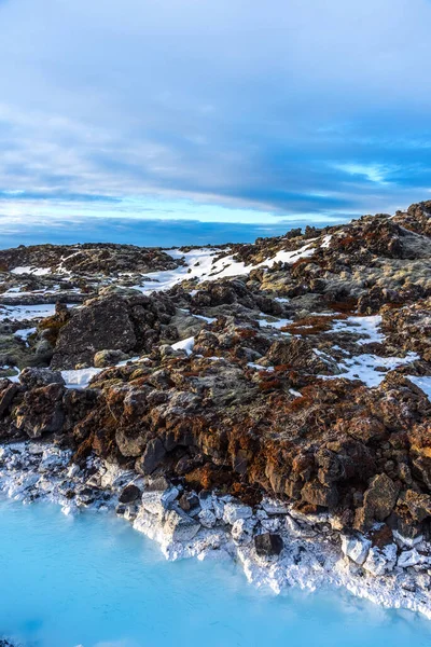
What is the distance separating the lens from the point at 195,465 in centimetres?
1827

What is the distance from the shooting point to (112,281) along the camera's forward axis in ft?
228

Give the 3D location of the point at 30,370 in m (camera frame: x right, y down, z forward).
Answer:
(-10.88, 2.76, 25.17)

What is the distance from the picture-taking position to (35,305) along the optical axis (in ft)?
161

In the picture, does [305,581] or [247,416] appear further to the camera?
[247,416]

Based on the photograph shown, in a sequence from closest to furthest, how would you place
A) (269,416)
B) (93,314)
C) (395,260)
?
(269,416)
(93,314)
(395,260)

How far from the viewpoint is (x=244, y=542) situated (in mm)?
14984

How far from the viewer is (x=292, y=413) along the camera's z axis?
19250 millimetres

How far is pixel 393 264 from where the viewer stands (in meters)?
51.3

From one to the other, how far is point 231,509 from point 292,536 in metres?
2.38

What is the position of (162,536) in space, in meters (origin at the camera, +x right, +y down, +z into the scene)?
(-1.95, 7.80, 15.66)

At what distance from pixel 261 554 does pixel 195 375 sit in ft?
33.5

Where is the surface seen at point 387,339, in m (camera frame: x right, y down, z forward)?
(11.37, 1.03, 28.27)

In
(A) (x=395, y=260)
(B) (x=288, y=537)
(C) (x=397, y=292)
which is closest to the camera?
(B) (x=288, y=537)

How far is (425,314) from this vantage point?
3152cm

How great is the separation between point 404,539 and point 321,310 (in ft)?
91.3

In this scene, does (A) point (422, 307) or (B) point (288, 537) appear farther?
(A) point (422, 307)

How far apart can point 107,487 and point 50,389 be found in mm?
7183

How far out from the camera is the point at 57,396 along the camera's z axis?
906 inches

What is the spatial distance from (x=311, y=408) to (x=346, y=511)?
507 centimetres

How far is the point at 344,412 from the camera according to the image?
61.6 feet

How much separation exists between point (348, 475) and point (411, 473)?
227 centimetres

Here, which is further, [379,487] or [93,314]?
[93,314]
